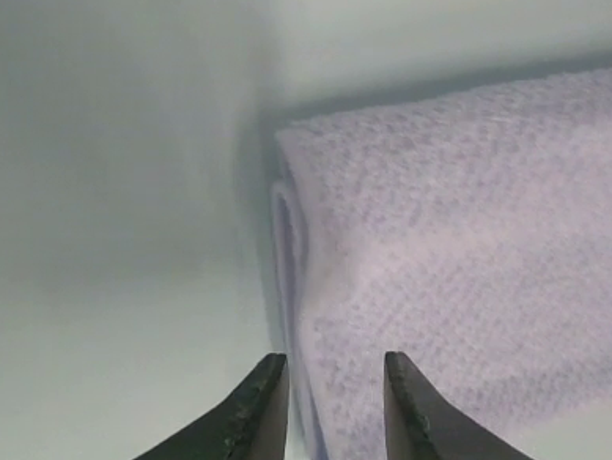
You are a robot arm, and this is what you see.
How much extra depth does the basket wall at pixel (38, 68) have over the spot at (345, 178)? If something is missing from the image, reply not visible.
not visible
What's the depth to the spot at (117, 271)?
Approximately 16.2 cm.
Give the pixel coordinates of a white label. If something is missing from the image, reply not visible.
not visible
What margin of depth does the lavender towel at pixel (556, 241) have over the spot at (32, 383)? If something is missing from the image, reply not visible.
The lavender towel at pixel (556, 241) sits 4.0 cm further back.
